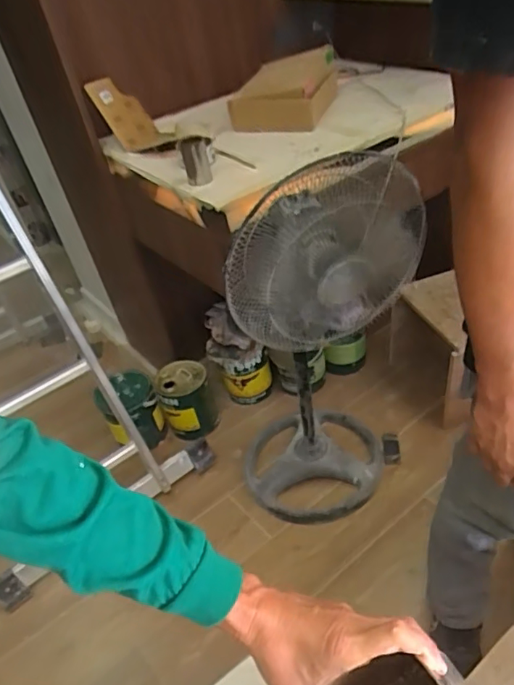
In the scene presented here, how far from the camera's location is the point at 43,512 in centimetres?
36.3

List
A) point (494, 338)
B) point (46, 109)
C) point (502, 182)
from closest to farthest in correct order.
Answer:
point (502, 182) < point (494, 338) < point (46, 109)

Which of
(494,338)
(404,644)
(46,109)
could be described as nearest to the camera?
(404,644)

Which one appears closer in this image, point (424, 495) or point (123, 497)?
point (123, 497)

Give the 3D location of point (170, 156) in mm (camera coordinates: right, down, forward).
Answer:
(-189, -413, 1290)

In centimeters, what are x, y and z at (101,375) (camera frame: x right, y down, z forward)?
(-40.4, 9.2, 144.9)

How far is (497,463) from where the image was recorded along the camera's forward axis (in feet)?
2.042

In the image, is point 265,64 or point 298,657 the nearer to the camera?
point 298,657

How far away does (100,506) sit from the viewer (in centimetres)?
38.1

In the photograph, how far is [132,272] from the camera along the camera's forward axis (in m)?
1.823

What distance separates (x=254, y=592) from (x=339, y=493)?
1071 mm

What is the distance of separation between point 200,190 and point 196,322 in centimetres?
59.7

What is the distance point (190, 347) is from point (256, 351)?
288 mm

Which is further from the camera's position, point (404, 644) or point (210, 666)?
point (210, 666)

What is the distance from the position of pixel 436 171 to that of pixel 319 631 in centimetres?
130.4

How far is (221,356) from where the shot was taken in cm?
169.9

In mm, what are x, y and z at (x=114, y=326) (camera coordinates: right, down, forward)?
(-644, -60, 2547)

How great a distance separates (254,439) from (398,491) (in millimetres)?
508

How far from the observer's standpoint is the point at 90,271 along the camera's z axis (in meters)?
2.388

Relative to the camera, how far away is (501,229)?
48.1cm

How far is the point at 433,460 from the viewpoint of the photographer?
147.3cm

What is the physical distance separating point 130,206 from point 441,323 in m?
0.907

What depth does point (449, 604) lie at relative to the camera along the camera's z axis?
104.6 centimetres
